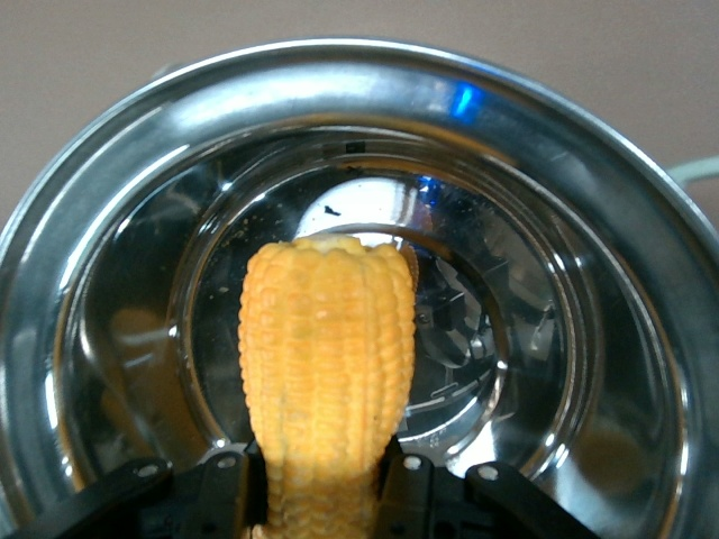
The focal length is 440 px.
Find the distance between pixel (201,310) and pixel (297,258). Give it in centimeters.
9.9 centimeters
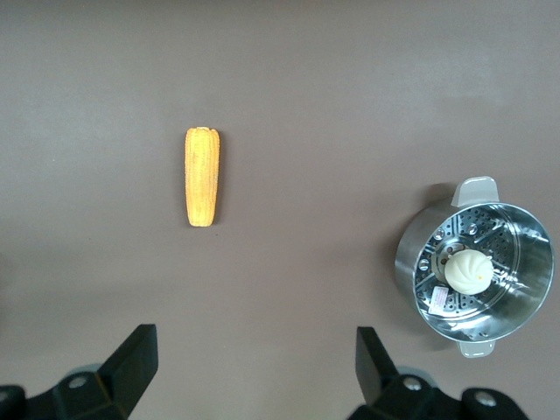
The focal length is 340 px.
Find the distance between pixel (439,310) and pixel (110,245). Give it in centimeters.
59.8 centimeters
